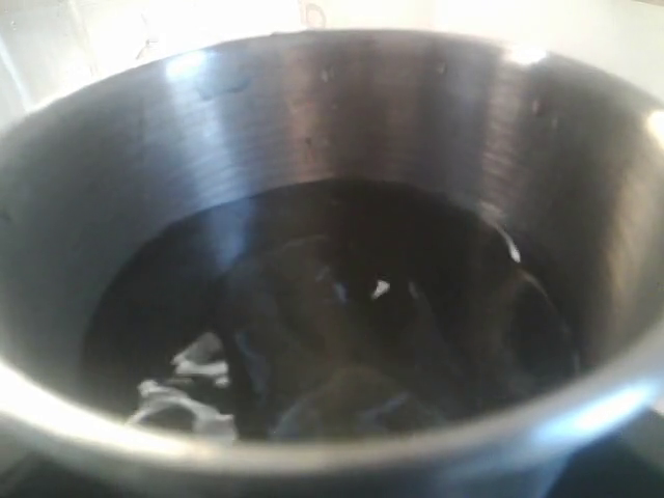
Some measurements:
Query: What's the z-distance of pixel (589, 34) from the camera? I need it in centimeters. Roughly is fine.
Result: 45 centimeters
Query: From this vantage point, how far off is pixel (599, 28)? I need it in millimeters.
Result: 467 millimeters
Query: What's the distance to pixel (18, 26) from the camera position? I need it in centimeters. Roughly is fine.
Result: 18 centimeters
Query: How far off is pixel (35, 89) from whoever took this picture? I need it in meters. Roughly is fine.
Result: 0.19 meters
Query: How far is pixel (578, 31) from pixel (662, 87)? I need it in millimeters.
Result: 138 millimeters
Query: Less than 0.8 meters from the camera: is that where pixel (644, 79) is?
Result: yes
